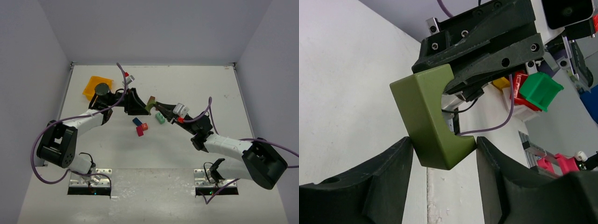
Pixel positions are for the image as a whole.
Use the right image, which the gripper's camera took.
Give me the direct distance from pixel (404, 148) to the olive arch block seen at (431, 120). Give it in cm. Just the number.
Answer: 2.4
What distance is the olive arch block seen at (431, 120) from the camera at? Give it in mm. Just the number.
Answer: 134
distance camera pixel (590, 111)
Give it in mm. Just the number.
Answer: 2164
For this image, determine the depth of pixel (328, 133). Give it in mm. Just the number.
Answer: 361
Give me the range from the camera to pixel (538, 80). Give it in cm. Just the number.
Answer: 81.6
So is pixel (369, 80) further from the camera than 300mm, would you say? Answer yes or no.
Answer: Yes
